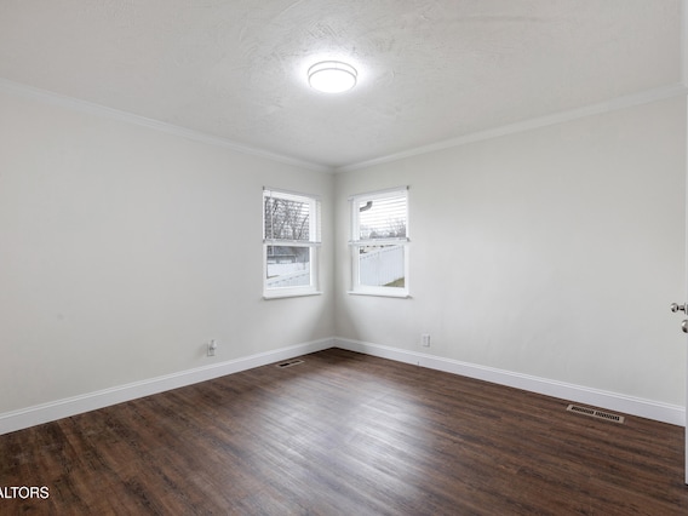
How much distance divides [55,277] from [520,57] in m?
3.76

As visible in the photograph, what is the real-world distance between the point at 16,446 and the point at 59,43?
2.65 meters

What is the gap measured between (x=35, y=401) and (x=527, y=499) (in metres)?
3.43

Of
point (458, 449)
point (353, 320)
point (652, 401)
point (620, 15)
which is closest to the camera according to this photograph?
point (620, 15)

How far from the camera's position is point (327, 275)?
5264mm

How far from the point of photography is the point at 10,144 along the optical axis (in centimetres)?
266

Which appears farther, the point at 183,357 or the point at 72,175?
the point at 183,357

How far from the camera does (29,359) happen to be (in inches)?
108

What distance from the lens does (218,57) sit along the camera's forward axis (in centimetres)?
236

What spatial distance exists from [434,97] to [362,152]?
1588mm

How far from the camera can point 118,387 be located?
321 cm

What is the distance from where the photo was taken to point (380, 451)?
249 centimetres

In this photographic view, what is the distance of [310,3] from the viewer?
75.1 inches

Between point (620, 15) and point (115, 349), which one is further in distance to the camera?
point (115, 349)

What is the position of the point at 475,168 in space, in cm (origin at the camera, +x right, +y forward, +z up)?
(139, 401, 95)

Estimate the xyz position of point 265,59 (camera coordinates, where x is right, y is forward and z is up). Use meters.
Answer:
(-0.51, 2.41, 1.29)

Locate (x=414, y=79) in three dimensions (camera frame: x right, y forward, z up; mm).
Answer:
(509, 2719, 1296)

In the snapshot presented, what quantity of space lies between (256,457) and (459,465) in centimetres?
128

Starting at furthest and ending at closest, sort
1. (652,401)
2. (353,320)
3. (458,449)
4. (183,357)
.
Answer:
(353,320)
(183,357)
(652,401)
(458,449)

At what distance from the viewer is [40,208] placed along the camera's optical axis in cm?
279

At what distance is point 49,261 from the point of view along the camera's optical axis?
2826 millimetres

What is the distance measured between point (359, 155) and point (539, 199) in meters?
2.12
